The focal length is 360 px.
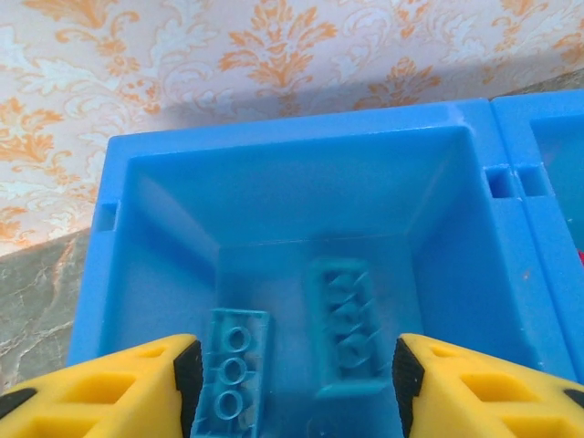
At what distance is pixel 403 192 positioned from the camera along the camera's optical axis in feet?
0.561

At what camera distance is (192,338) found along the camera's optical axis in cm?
8.6

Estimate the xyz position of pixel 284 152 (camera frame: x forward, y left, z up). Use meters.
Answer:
(0.141, 0.005, 0.025)

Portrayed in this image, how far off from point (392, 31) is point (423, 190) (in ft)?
0.294

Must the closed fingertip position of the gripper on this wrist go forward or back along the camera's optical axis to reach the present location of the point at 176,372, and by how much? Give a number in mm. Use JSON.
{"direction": "back", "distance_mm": 17}

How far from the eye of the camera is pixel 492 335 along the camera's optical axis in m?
0.122

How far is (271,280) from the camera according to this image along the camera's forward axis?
0.733 feet

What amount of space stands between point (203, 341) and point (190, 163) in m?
0.106

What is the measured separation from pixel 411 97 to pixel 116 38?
0.180m

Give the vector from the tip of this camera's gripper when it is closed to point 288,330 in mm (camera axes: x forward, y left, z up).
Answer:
(119, 5, -33)

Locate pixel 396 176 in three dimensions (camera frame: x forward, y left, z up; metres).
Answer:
(0.158, -0.045, 0.018)

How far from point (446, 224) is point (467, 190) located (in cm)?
2.8

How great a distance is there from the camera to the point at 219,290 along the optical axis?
8.76 inches

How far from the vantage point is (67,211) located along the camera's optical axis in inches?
9.54

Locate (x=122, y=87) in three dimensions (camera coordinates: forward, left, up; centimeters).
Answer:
(17.2, 8.4, 6.3)

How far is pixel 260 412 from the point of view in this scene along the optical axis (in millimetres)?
182

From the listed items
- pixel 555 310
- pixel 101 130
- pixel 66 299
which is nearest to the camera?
pixel 555 310

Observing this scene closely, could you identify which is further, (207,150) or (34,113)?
(34,113)

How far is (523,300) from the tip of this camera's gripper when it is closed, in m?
0.070

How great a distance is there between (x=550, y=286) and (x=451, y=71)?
0.173m

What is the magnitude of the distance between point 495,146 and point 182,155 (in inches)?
4.59

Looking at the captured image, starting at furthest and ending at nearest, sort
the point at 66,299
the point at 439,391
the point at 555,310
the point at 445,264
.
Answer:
1. the point at 66,299
2. the point at 445,264
3. the point at 555,310
4. the point at 439,391

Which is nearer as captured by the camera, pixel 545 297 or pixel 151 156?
pixel 545 297

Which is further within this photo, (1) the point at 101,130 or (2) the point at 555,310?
(1) the point at 101,130

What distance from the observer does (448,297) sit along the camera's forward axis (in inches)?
6.43

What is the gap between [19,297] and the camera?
24.3 centimetres

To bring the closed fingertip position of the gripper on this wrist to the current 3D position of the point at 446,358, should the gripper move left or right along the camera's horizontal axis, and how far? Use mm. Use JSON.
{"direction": "right", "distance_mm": 32}
